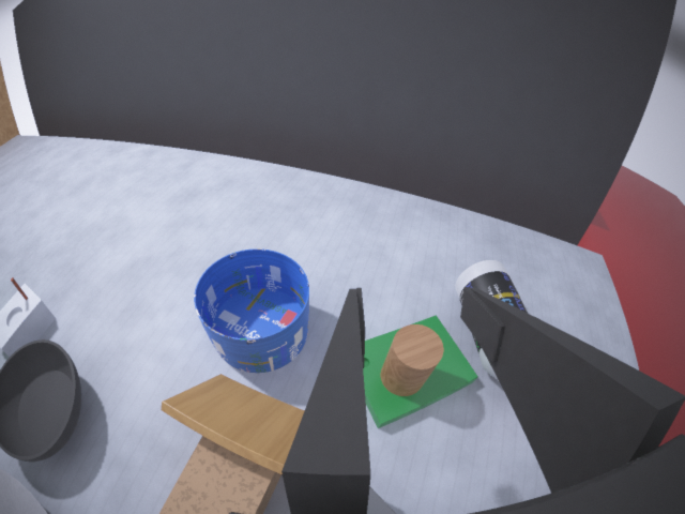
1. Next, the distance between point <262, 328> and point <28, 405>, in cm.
approximately 25.7 cm
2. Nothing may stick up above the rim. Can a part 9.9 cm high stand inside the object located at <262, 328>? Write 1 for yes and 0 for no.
0
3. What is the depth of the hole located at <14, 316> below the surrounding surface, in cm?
approximately 0.5 cm
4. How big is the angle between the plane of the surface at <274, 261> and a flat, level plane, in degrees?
approximately 89 degrees
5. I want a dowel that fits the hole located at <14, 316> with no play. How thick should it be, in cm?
approximately 2.7 cm
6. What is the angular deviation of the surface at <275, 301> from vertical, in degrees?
approximately 90 degrees
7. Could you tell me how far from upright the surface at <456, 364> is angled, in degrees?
approximately 90 degrees
